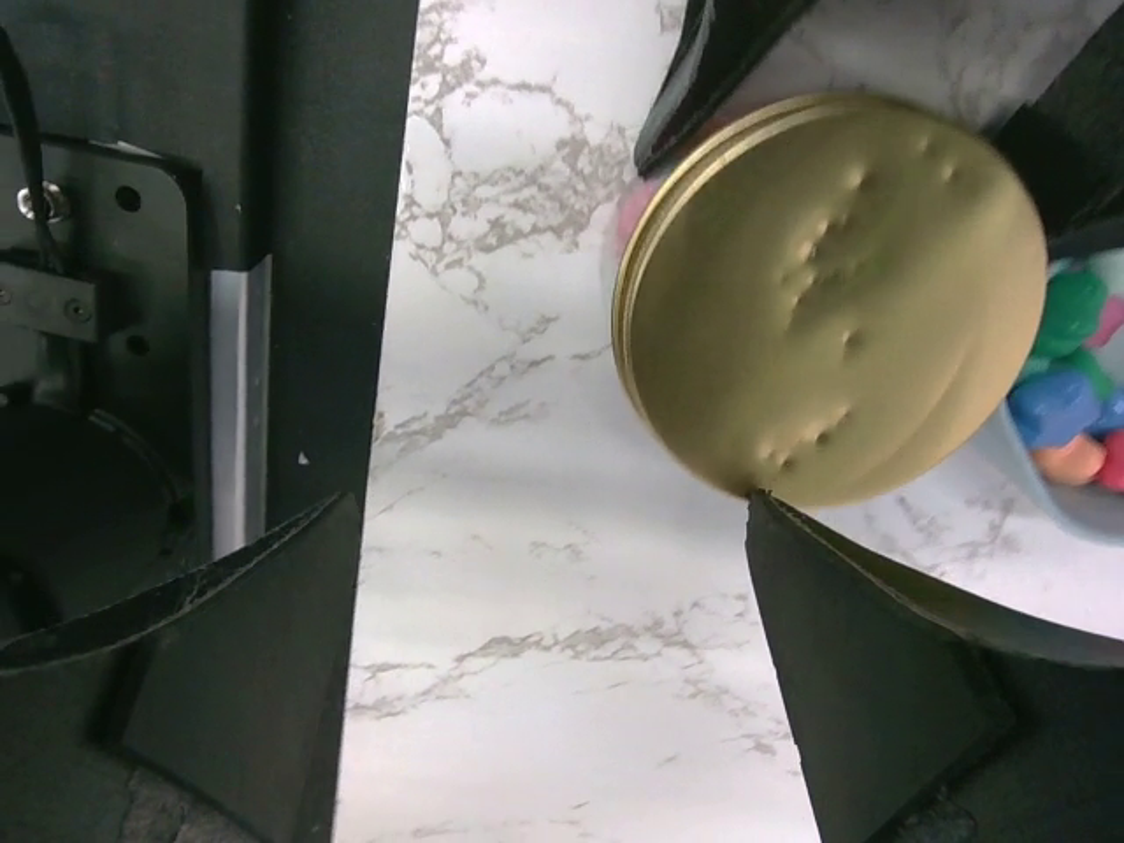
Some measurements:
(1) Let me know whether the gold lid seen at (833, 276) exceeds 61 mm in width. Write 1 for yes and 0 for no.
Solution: 1
